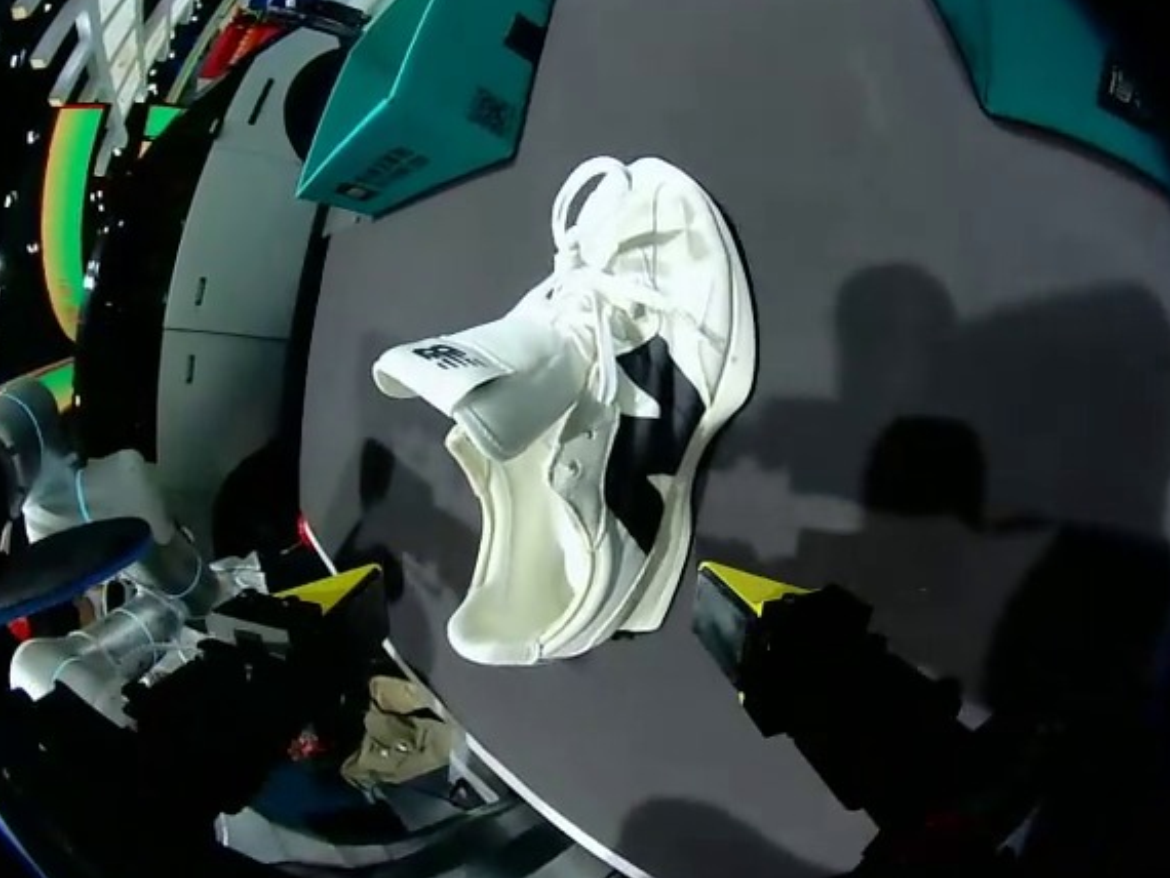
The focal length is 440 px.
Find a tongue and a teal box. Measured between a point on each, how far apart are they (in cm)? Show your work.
Tongue: pixel (505, 376), depth ≈ 14.2 cm
Teal box: pixel (434, 89), depth ≈ 29.2 cm
Gap across the image ≈ 28.3 cm
Depth gap = 29.2 - 14.2 = 15.0 cm
Straight-line distance = √(gap across the image² + depth gap²) = √(28.3² + 15.0²) = 32.0 cm
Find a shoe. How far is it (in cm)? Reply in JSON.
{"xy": [588, 401], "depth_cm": 17.3}
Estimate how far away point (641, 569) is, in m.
0.205
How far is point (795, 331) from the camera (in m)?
0.200
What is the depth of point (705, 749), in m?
0.212
